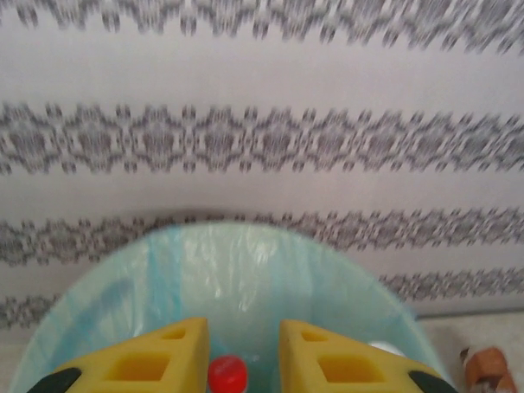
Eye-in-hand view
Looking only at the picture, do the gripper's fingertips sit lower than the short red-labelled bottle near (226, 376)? No.
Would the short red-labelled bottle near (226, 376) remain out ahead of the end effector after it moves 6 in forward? No.
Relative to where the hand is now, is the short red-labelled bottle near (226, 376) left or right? Left.
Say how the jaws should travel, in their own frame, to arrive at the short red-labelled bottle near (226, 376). 0.5 in left; 5.7 in down; 3.9 in forward.
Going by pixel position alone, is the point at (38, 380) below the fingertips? Yes.
